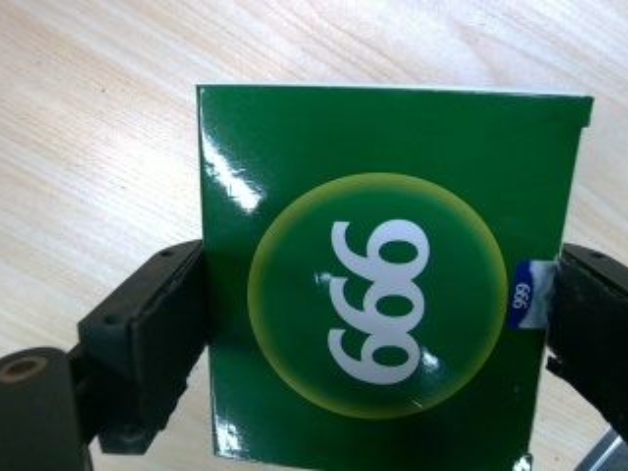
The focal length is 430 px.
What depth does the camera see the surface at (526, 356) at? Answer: 7.8 cm
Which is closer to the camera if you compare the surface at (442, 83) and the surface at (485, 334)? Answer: the surface at (485, 334)
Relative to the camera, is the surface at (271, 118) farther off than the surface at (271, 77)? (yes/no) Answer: no
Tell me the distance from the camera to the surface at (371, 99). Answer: 7.1 cm
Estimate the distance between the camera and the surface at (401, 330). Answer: 8.0 cm
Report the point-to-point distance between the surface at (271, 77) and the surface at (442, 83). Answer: 6.0 cm
